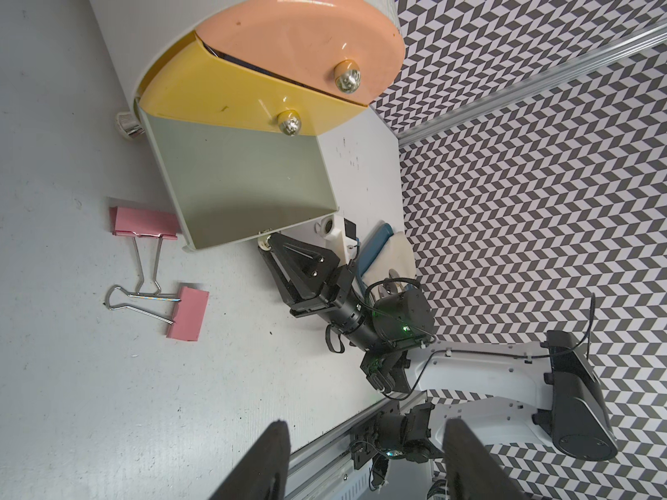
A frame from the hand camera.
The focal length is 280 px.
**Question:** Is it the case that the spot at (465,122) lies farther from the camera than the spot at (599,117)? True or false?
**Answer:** True.

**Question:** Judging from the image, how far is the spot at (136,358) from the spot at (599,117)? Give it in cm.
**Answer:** 100.2 cm.

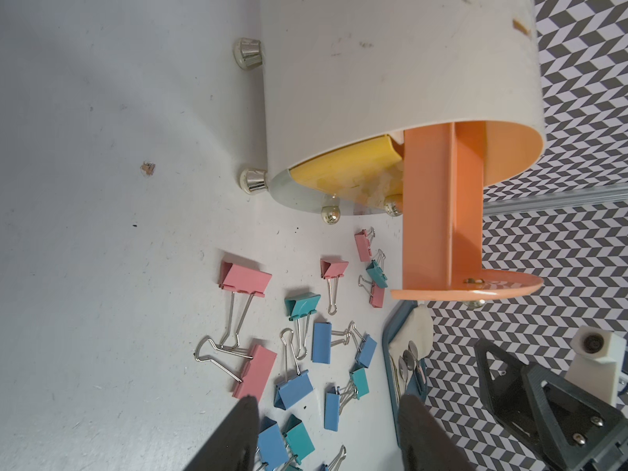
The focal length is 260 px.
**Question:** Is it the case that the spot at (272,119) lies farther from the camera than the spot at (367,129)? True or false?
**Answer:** True.

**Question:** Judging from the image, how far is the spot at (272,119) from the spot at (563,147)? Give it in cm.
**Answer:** 75.4 cm.

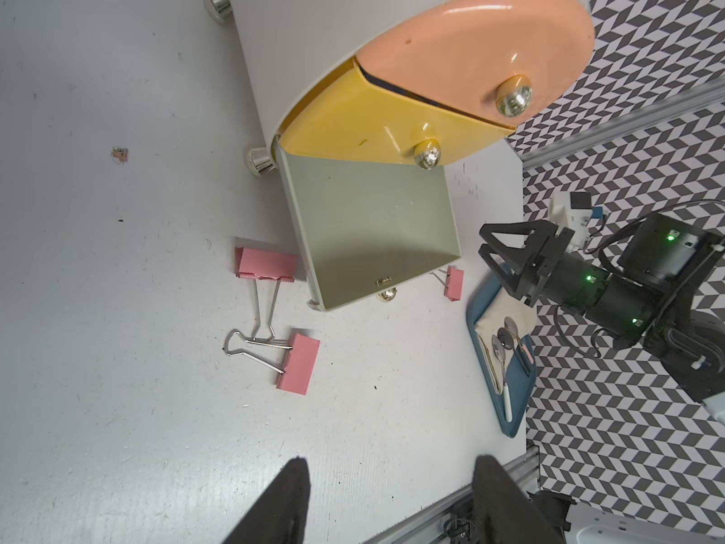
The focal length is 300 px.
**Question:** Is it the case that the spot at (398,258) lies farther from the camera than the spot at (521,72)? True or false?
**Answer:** True.

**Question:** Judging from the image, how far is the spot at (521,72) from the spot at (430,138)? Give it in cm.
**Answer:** 7.2 cm.

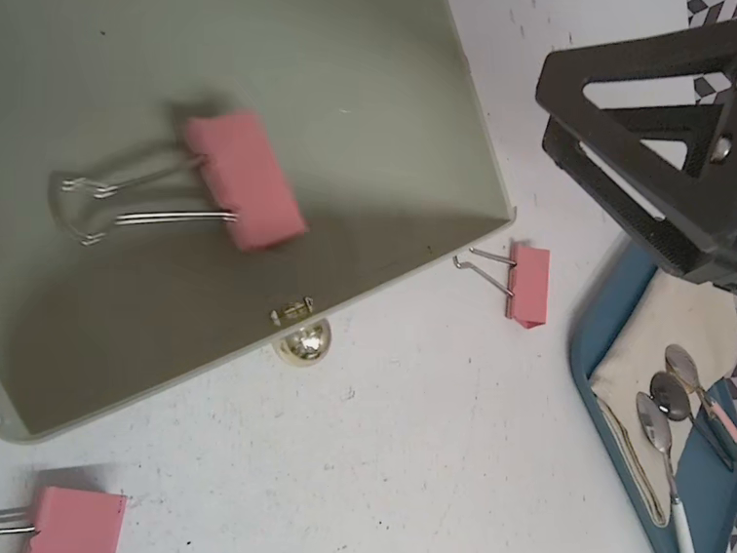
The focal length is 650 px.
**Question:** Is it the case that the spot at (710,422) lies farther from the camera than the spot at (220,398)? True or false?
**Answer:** True.

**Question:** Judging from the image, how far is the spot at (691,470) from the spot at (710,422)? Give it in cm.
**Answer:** 6.1 cm.

